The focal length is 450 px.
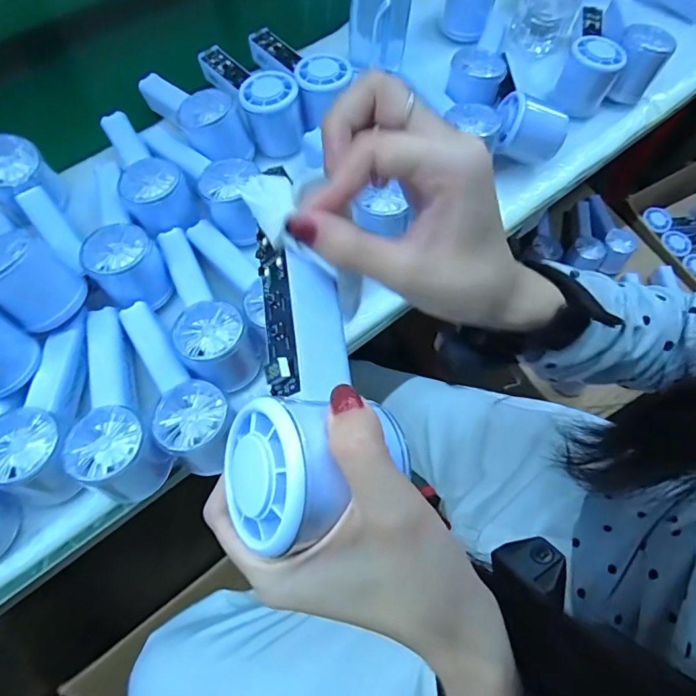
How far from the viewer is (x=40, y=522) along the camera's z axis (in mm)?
339

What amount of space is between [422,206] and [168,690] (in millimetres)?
516

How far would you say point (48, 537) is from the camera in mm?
338

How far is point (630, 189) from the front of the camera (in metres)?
1.272

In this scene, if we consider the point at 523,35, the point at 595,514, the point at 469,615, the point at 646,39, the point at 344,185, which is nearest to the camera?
the point at 469,615

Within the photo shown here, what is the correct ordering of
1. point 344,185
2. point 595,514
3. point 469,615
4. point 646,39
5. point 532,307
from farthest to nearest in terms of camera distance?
point 646,39, point 595,514, point 532,307, point 344,185, point 469,615

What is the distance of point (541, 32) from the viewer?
20.71 inches

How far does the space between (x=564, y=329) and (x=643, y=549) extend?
0.667ft

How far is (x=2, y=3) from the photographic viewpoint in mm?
730

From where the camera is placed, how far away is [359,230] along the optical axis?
0.634 ft

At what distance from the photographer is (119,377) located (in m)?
0.358

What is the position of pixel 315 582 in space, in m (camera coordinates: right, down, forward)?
(-0.012, 0.088, 0.168)

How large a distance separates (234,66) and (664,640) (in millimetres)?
610

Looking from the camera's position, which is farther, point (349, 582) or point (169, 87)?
point (169, 87)

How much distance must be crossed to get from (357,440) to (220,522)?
0.078m

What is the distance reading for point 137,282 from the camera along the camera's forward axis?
369 millimetres

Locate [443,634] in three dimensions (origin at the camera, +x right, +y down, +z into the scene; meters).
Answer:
(0.034, 0.103, 0.162)

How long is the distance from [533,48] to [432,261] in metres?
0.501

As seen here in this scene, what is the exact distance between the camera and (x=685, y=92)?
533 mm

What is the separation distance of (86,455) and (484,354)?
0.272 m

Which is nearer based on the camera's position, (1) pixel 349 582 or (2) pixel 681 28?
(1) pixel 349 582

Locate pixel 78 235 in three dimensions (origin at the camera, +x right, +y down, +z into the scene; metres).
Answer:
(-0.236, -0.099, 0.394)
